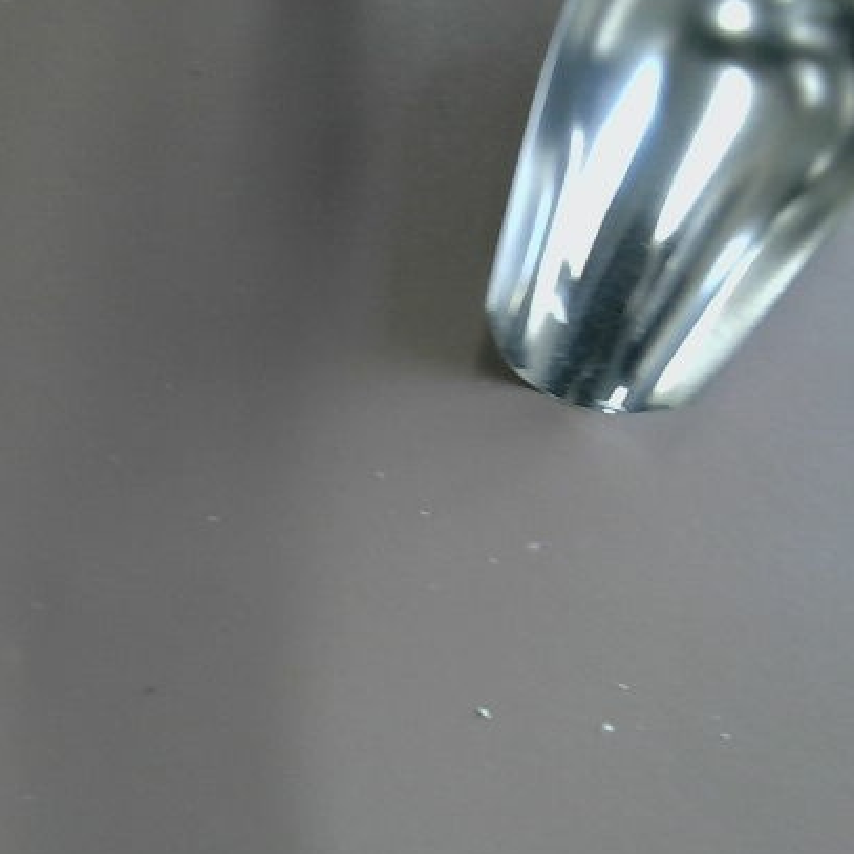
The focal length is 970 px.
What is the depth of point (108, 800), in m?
0.313
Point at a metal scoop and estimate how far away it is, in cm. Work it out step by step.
Position in the image: (706, 131)
Opposite edges: (525, 144), (834, 221)
Apparent size = sqrt((834 - 525)^2 + (221 - 144)^2) = 318 px
Actual size: about 9.3 cm
Depth = focal length * actual size / apparent size = 970 * 9.3 / 318 = 28.4 cm
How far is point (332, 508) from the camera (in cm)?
31.0
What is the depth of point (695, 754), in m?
0.315
